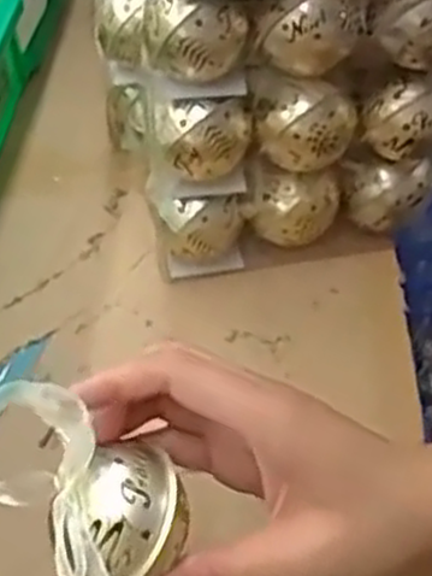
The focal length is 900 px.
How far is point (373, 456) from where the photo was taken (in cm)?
36.1

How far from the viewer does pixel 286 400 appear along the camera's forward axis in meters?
0.354

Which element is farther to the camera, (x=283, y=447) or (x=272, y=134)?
(x=272, y=134)

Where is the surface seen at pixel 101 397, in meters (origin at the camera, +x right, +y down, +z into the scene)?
(-0.044, 0.042, 0.348)

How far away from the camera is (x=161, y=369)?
34.5 centimetres

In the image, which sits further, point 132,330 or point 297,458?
point 132,330

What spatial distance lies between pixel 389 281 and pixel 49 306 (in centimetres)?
19.7

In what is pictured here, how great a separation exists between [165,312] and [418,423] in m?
0.150

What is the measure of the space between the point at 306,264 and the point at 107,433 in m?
0.217

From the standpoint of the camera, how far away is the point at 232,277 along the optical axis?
0.536m

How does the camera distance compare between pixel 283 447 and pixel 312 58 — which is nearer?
pixel 283 447

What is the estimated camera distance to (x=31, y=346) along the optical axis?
1.670 ft

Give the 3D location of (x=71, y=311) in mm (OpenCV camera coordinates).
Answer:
(-84, 14, 520)

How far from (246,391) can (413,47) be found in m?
0.205

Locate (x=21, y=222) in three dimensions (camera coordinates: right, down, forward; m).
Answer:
(-0.129, -0.043, 0.586)

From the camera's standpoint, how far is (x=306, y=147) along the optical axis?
1.561 feet

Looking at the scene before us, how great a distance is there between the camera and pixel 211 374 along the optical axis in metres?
0.347

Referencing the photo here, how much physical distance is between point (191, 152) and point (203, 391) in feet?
0.564

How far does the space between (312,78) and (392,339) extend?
0.485 ft

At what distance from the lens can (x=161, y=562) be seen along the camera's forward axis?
0.350 meters

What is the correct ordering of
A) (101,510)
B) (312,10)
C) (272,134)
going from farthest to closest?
(272,134)
(312,10)
(101,510)

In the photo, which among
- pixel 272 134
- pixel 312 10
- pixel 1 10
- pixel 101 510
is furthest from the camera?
pixel 1 10

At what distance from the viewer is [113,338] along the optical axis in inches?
20.16
